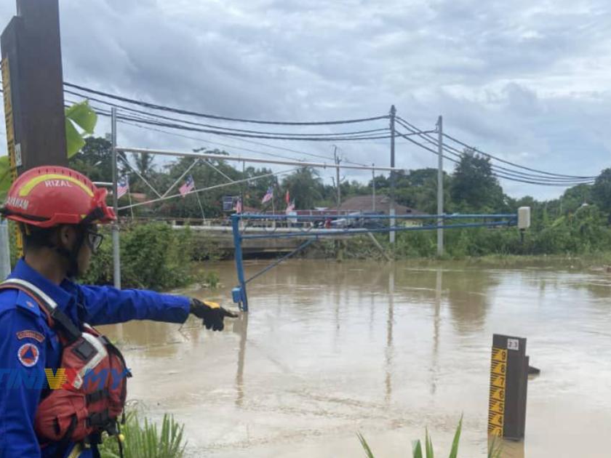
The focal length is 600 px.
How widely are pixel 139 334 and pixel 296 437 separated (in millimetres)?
5032

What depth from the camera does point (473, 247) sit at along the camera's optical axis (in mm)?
27693

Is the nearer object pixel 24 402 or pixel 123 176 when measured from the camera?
pixel 24 402

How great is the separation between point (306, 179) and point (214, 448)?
38056 mm

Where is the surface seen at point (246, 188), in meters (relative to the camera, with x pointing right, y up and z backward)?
(-3.78, 2.58, -38.28)

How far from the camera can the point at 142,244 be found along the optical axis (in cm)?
1375

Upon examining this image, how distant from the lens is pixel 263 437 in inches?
186

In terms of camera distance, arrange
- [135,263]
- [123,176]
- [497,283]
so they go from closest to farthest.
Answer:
[135,263], [497,283], [123,176]

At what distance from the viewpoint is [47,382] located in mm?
1584

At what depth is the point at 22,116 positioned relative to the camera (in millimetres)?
2724

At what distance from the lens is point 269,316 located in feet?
36.2

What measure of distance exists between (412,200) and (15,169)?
46062 mm

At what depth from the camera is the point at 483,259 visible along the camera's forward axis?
1016 inches

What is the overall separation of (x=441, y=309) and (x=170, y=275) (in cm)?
651

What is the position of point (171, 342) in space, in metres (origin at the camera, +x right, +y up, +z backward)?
(-1.90, -1.62, -8.54)

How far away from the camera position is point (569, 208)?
47.0m

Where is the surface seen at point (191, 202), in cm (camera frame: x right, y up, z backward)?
(-638, 149, -3368)

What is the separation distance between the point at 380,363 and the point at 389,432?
250 cm

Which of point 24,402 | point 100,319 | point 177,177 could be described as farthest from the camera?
point 177,177

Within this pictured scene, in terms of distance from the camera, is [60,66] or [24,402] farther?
[60,66]

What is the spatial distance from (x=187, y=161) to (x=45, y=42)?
34057mm

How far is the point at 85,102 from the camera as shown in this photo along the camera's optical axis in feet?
14.2
